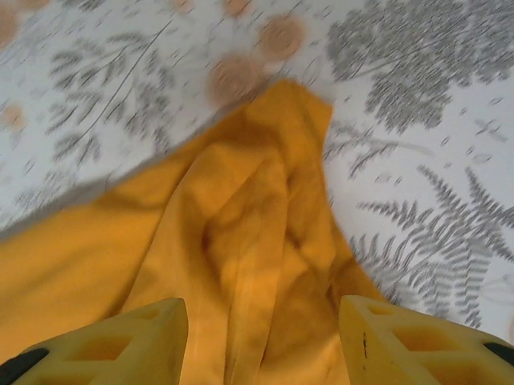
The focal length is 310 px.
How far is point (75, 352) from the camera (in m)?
0.063
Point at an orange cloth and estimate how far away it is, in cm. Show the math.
Location: (226, 228)
Edges: (23, 233), (339, 233)
Size in pixels = 339 - 23 = 316 px
Actual size ≈ 19.4 cm
Depth = focal length · actual size / size in pixels = 310 · 19.4 / 316 = 19.0 cm
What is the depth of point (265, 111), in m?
0.183
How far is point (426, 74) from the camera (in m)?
0.192
